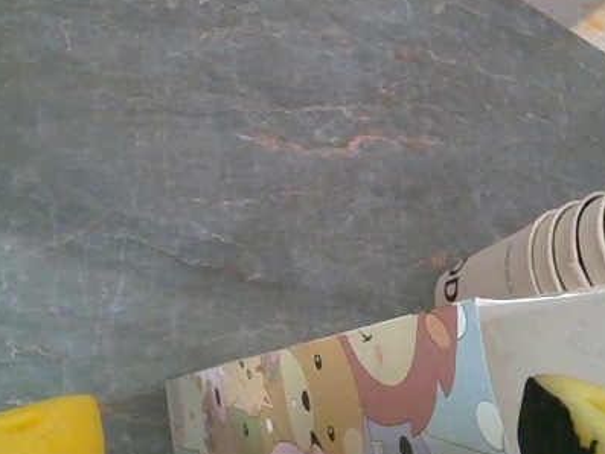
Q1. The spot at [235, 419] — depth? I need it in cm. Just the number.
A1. 26.4

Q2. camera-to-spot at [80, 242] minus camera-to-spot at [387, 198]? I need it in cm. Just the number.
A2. -11.6

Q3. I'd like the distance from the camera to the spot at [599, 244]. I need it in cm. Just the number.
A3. 32.8

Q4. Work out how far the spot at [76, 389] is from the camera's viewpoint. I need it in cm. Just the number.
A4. 33.8

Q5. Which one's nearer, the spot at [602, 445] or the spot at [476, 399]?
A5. spot at [602, 445]

